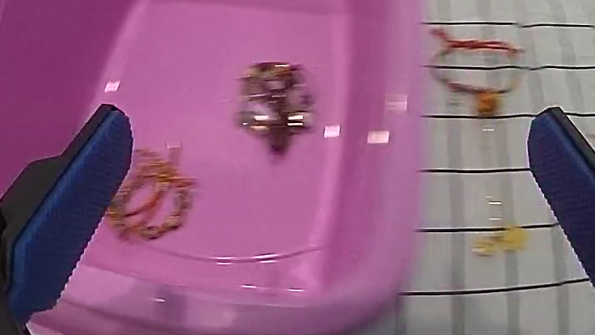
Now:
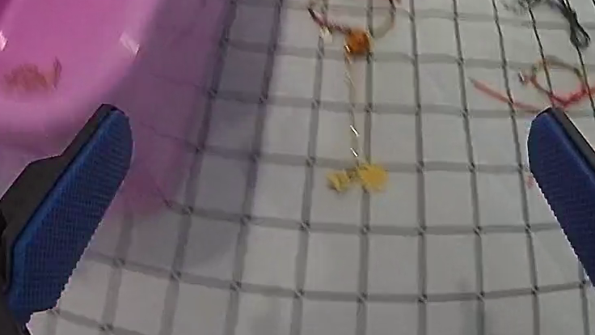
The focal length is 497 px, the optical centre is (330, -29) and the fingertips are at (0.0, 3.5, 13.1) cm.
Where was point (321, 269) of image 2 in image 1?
[475, 330]
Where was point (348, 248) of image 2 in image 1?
[498, 308]
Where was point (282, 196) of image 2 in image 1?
[434, 264]
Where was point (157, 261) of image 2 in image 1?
out of view
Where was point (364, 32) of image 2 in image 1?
[491, 92]
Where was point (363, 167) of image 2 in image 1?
[507, 229]
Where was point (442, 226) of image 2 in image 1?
[578, 277]
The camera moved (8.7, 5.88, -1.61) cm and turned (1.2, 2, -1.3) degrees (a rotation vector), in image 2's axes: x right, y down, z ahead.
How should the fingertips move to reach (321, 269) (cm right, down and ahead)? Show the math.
In image 1: (475, 330)
Lens distortion: too large to triangulate
Depth by eye ≈ 26.8 cm
Right of the camera ≈ -0.6 cm
Down from the camera ≈ 18.4 cm
From the fingertips = (right, down, depth) - fingertips = (-0.6, 18.4, 26.8) - (0.0, 3.5, 13.1) = (-0.6, 14.9, 13.7) cm
Between the fingers? no
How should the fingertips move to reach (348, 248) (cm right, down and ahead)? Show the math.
In image 1: (498, 308)
Lens distortion: too large to triangulate
Depth by eye ≈ 27.8 cm
Right of the camera ≈ 1.1 cm
Down from the camera ≈ 17.4 cm
From the fingertips = (right, down, depth) - fingertips = (1.1, 17.4, 27.8) - (0.0, 3.5, 13.1) = (1.1, 13.9, 14.7) cm
Between the fingers? no
